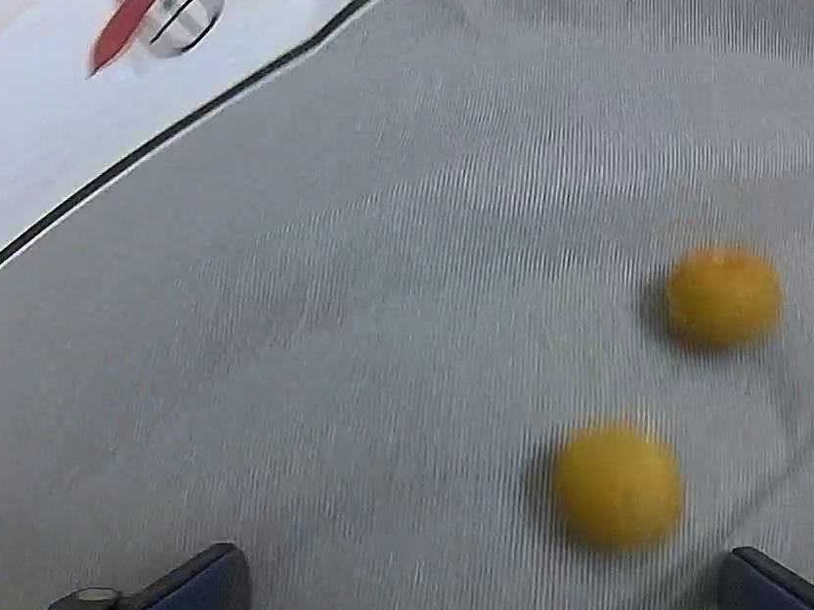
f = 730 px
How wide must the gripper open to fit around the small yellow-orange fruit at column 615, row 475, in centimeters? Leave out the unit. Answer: 2.5
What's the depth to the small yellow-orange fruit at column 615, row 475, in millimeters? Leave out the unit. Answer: 131
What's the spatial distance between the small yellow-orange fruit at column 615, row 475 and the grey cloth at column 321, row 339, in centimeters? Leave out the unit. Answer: 7.2
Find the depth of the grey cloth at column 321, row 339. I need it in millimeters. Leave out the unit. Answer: 160
